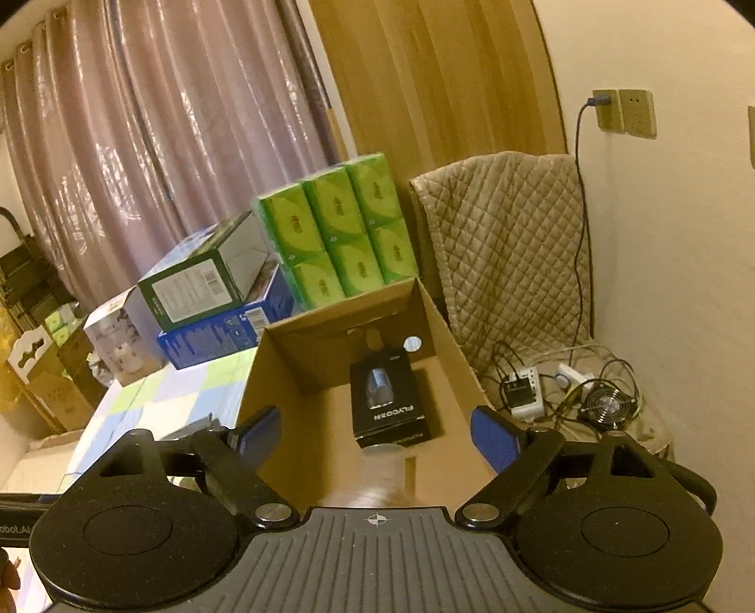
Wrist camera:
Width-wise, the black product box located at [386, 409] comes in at 3.1 in.
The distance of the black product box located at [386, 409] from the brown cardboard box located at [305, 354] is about 6.0 in.
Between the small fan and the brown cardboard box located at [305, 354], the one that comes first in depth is the brown cardboard box.
